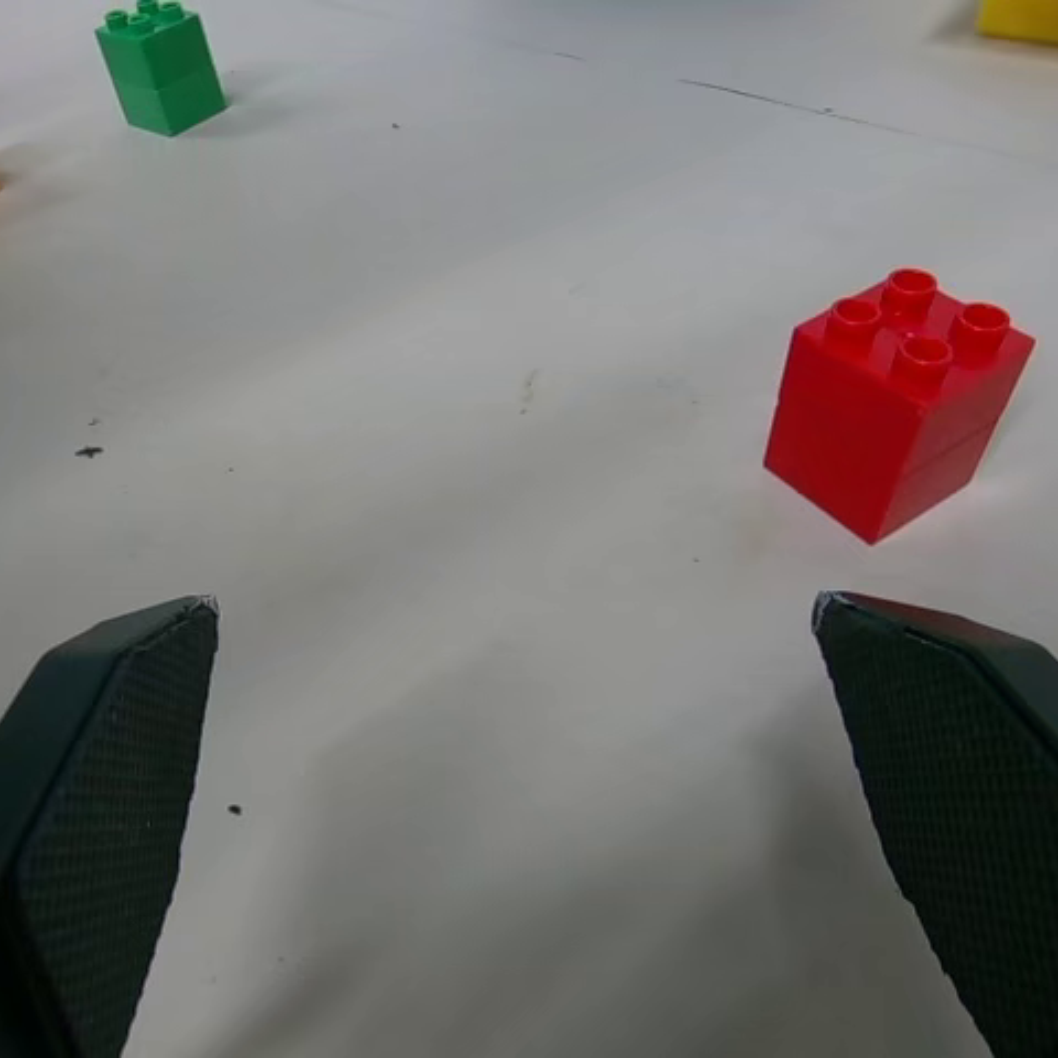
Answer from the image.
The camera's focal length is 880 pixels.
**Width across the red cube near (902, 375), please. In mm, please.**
44 millimeters.

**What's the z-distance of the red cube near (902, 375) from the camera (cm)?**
15.4 centimeters.

